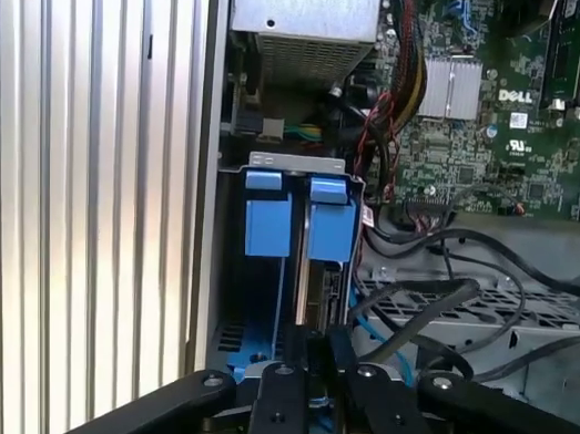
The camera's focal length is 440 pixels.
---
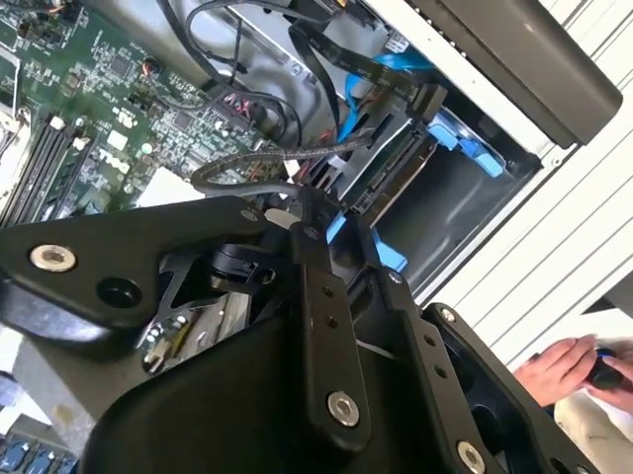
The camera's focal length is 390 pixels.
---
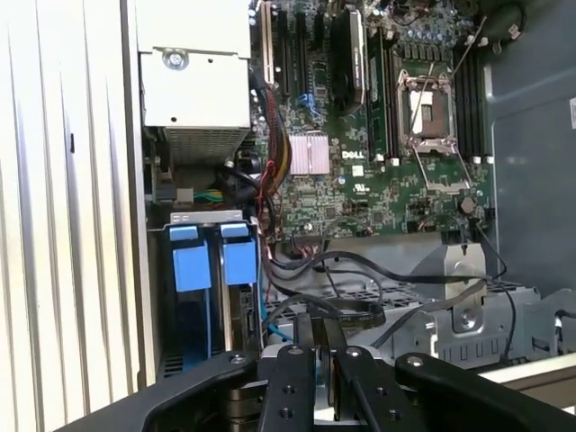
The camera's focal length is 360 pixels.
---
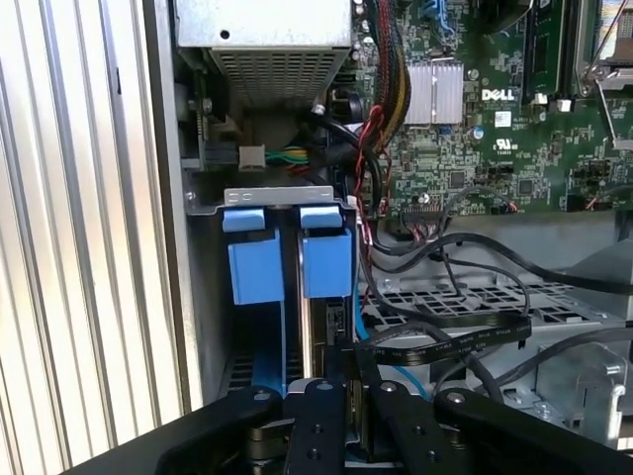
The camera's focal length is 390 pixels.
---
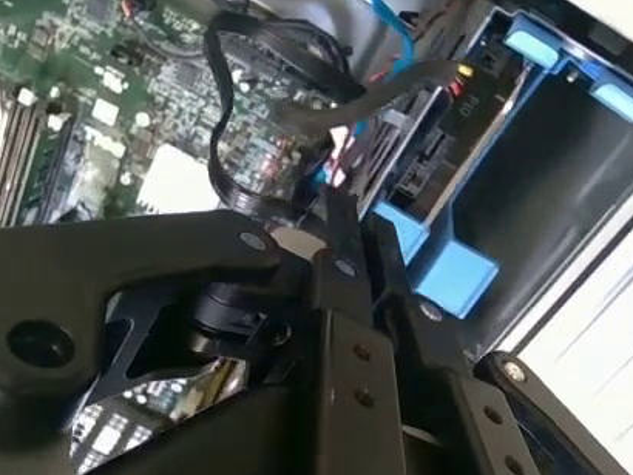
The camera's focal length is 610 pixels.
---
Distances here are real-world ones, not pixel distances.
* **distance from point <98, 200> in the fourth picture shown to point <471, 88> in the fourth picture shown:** 12 inches
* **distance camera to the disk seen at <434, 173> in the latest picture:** 8 inches
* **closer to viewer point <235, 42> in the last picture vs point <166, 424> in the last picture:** Point <235, 42> in the last picture
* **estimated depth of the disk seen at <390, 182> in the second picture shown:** 8 inches
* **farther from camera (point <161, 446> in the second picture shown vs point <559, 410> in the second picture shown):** Point <559, 410> in the second picture shown
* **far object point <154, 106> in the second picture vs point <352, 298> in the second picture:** Point <154, 106> in the second picture
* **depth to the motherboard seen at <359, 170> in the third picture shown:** 16 inches
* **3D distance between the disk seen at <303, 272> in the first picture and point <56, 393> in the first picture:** 11 inches
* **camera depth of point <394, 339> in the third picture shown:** 12 inches
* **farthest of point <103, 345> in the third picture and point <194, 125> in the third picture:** Point <103, 345> in the third picture
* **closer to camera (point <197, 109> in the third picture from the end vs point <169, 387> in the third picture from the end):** Point <169, 387> in the third picture from the end
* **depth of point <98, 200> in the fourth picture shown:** 12 inches
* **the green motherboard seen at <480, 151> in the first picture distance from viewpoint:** 13 inches
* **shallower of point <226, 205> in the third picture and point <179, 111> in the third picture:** Point <179, 111> in the third picture
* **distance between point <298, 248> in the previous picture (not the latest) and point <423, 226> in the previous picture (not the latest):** 6 inches
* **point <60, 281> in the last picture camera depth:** 3 inches
